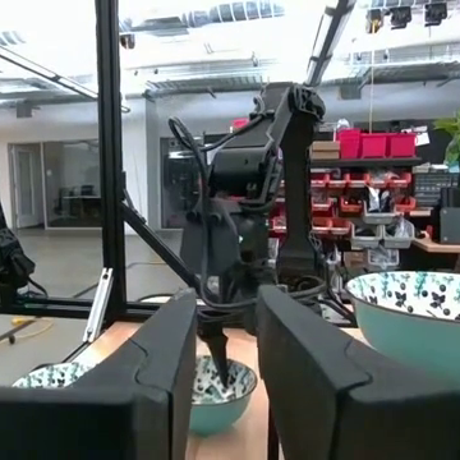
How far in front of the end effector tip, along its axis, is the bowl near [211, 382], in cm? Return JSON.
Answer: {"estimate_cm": 29.5}
